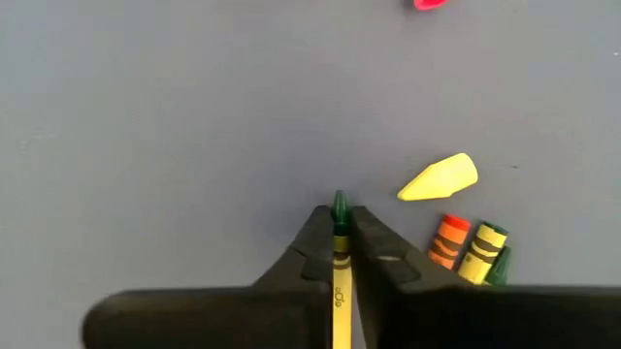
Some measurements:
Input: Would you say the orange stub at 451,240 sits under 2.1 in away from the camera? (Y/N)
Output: N
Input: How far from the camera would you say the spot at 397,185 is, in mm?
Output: Roughly 101 mm.
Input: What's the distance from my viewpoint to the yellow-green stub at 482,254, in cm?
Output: 10.3 cm, roughly.
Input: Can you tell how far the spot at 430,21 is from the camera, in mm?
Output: 91 mm, roughly.
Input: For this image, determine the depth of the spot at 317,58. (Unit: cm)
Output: Around 9.2 cm.
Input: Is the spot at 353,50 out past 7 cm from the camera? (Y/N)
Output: Y
